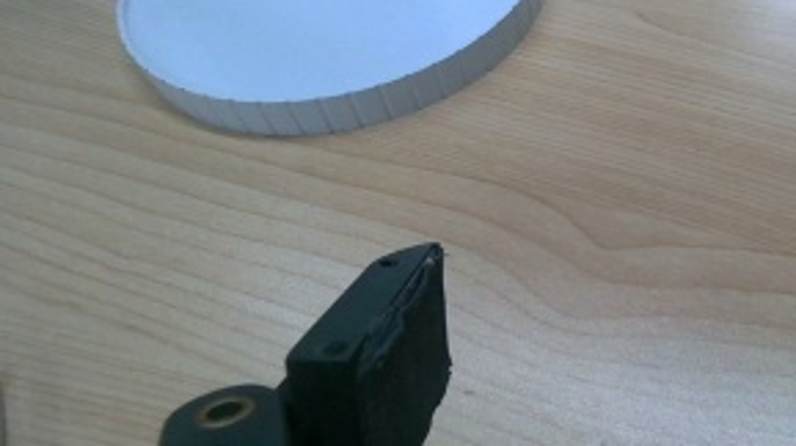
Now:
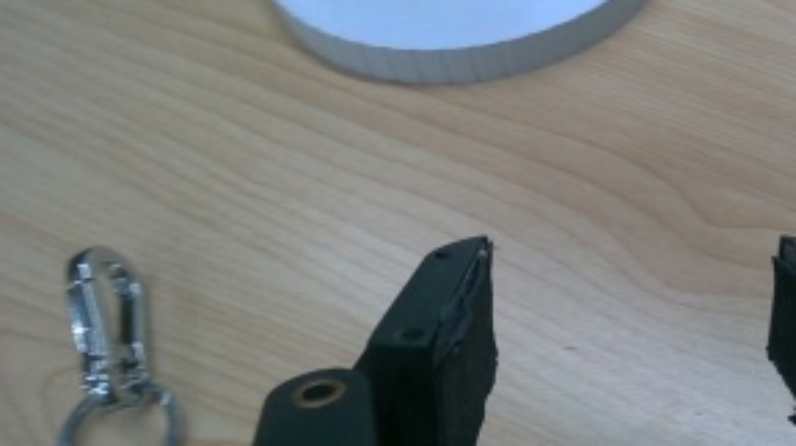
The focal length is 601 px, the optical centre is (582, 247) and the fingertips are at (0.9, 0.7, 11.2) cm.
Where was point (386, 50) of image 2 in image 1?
[259, 104]
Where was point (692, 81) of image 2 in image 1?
[577, 106]
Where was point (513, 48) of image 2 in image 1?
[394, 89]
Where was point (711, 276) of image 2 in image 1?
[607, 300]
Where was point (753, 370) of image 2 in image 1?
[654, 390]
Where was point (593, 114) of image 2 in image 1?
[480, 148]
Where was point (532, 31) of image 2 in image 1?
[412, 71]
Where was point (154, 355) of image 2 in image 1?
out of view
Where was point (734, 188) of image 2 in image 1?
[623, 209]
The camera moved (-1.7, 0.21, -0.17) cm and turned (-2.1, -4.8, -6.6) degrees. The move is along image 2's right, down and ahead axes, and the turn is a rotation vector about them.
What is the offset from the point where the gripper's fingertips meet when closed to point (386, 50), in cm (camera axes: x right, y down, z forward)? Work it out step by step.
In image 1: (259, 104)
Lens distortion: small
With the camera's turn undone = (259, 104) rotated by (2.1, 4.8, 6.6) degrees = (337, 54)
Parallax in x = 337 - 386 = -49 px
Pixels from centre = 337 - 582 = -245 px
Depth = (focal length × move right - pixels from centre × move ahead) / parallax = (601 × (-1.7) - (-245) × (-0.17)) / (-49) = (-1021.7 - 41.65) / (-49) = -1063.35 / (-49) = 21.7 cm
Right of the camera = (x - centre x) × depth / focal length = (386 - 582) × 21.7 / 601 = -7.1 cm
Down from the camera = (y - centre y) × depth / focal length = (50 - 247) × 21.7 / 601 = -7.1 cm
From the fingertips = (right, down, depth) - fingertips = (-7.1, -7.1, 21.7) - (0.9, 0.7, 11.2) = (-8.0, -7.8, 10.5) cm
Between the fingers? no
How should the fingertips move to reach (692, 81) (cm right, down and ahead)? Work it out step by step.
In image 1: (577, 106)
Lens distortion: small
With the camera's turn undone = (577, 106) rotated by (2.1, 4.8, 6.6) degrees = (645, 85)
Parallax in x = 645 - 692 = -47 px
Pixels from centre = 645 - 582 = 63 px
Depth = (focal length × move right - pixels from centre × move ahead) / parallax = (601 × (-1.7) - 63 × (-0.17)) / (-47) = (-1021.7 - (-10.71)) / (-47) = -1010.99 / (-47) = 21.5 cm
Right of the camera = (x - centre x) × depth / focal length = (692 - 582) × 21.5 / 601 = 3.9 cm
Down from the camera = (y - centre y) × depth / focal length = (81 - 247) × 21.5 / 601 = -5.9 cm
From the fingertips = (right, down, depth) - fingertips = (3.9, -5.9, 21.5) - (0.9, 0.7, 11.2) = (3.0, -6.6, 10.3) cm
Between the fingers? no
